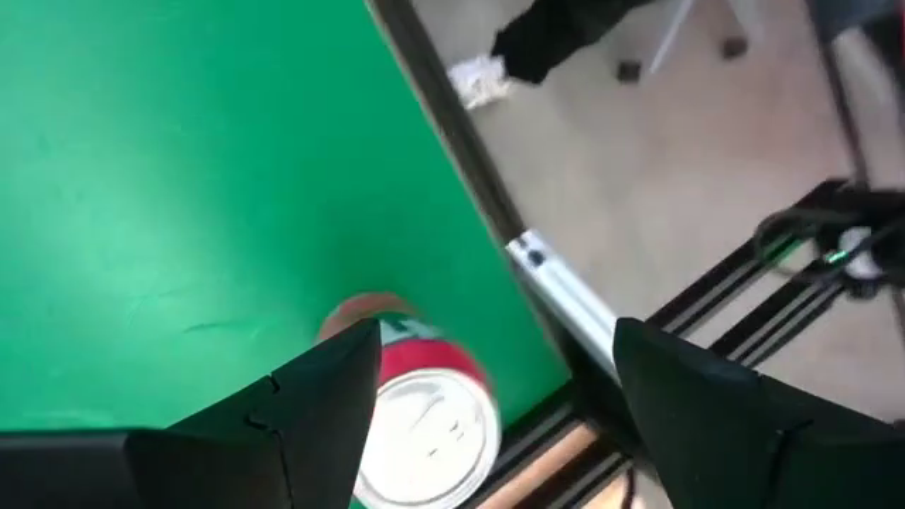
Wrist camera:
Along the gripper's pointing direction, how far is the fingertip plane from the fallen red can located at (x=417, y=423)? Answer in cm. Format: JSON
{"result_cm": 5.1}
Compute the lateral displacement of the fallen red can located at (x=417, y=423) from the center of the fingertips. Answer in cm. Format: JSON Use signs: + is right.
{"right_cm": -2.6}
